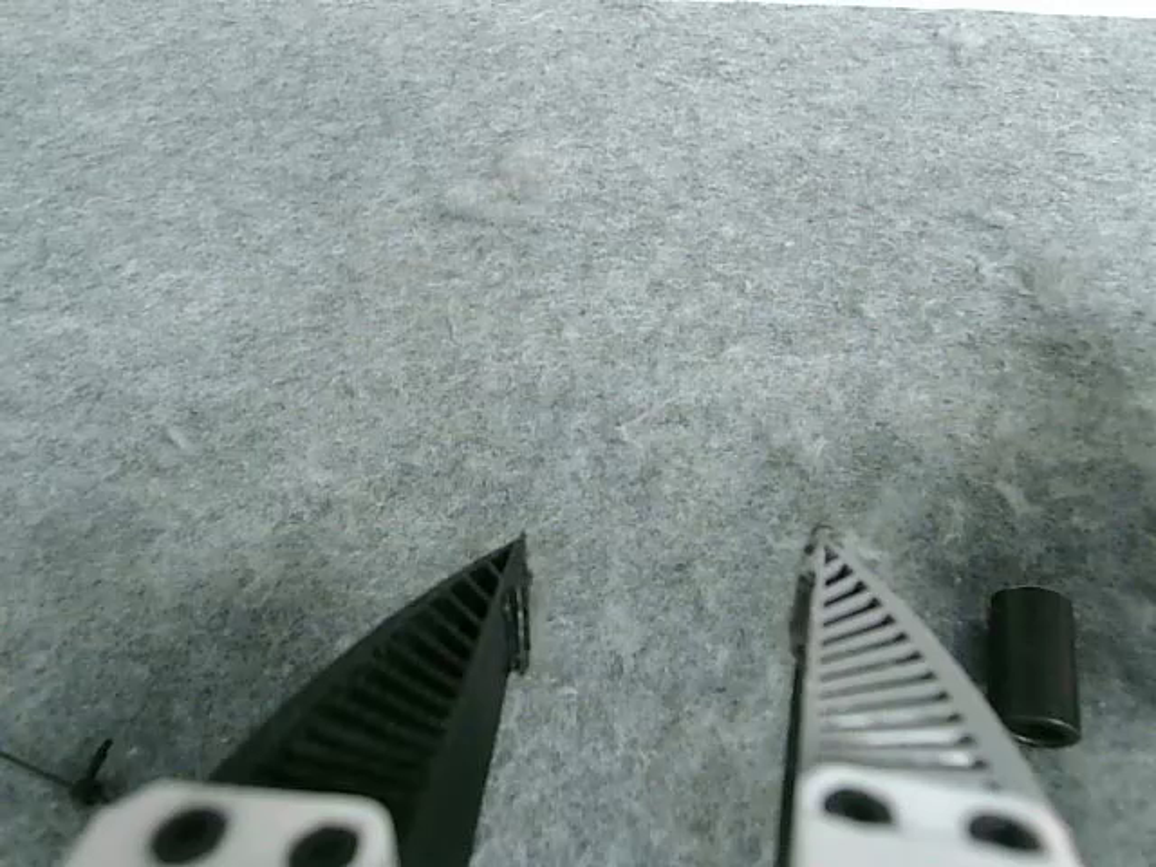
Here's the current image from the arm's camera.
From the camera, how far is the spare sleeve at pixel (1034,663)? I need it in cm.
18

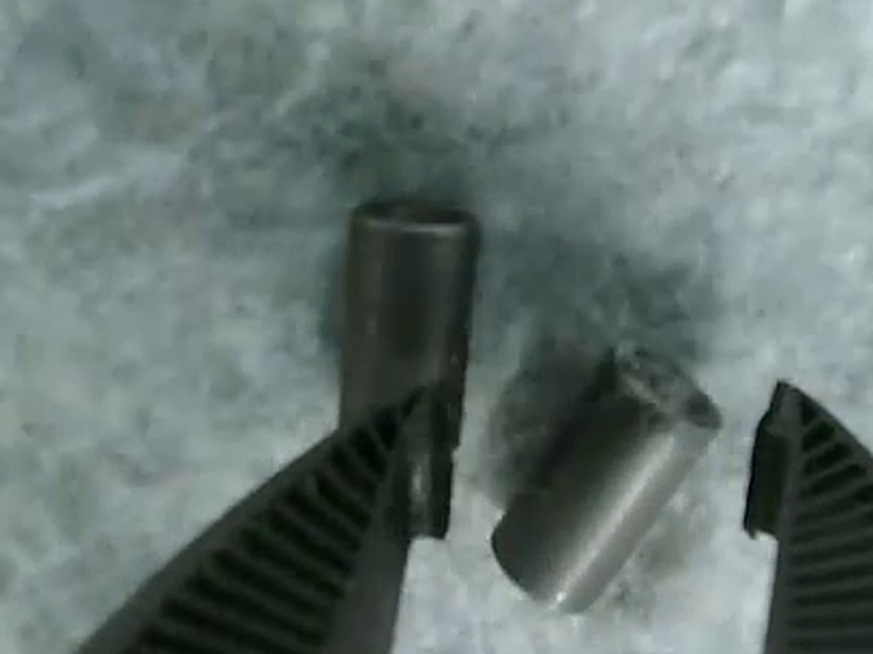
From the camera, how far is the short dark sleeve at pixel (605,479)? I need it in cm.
13

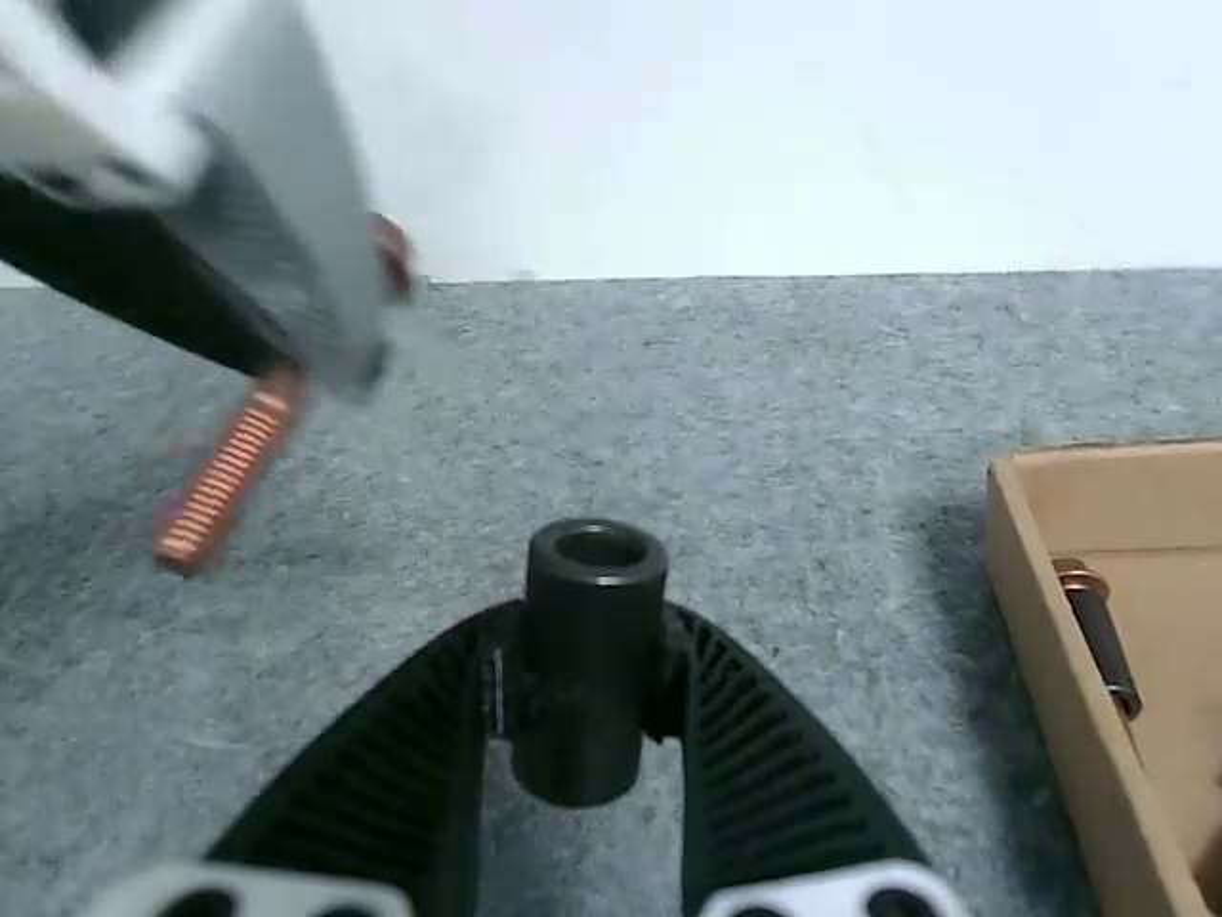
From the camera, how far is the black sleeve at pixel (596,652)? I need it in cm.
11

